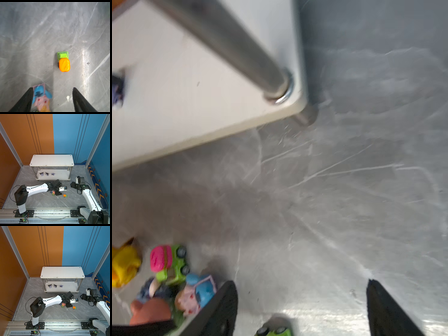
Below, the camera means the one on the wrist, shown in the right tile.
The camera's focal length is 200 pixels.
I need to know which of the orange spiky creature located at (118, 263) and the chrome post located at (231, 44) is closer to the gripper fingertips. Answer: the chrome post
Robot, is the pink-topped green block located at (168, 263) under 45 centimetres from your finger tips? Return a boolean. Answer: true
